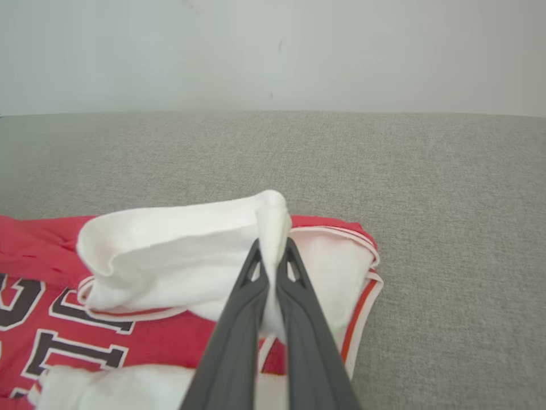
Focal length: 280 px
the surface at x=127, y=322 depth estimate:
0.164 m
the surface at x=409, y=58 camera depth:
0.480 m
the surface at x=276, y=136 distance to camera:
0.294 m
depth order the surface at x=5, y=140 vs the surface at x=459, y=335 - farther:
the surface at x=5, y=140
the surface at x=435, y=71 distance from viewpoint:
0.485 m
